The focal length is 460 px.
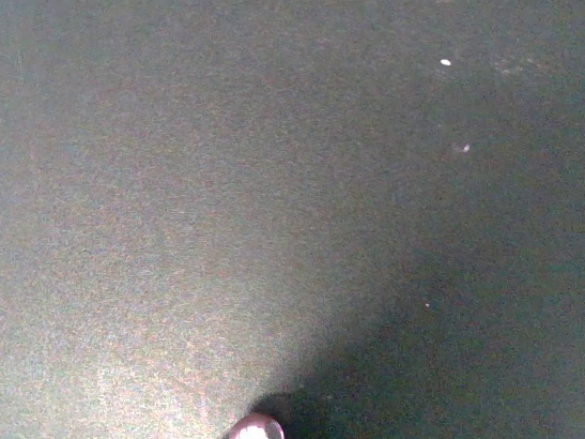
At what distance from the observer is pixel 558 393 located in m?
0.099

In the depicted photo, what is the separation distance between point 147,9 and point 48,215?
2.36 inches

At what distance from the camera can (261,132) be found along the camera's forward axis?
0.108 meters

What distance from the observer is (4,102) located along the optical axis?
122 mm

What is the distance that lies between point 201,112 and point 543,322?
0.290 ft

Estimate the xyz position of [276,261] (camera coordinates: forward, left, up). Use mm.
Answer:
(109, 4, -10)

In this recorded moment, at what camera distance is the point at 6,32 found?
0.120 metres

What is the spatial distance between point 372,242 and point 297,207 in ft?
0.061

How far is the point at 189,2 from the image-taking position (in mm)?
109

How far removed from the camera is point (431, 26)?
3.90 inches

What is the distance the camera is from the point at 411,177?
102 millimetres

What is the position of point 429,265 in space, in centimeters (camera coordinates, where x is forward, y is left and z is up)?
(10.2, -2.9, -1.0)

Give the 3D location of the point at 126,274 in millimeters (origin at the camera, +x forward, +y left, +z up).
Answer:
(118, 43, -14)

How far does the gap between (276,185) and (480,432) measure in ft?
0.231

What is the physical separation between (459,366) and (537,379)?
15 mm

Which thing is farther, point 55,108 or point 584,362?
point 55,108

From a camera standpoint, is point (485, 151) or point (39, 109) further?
point (39, 109)

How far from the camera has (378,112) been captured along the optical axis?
102mm

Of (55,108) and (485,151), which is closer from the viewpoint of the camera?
(485,151)

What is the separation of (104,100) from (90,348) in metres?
0.066

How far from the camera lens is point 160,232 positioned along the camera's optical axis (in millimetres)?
115
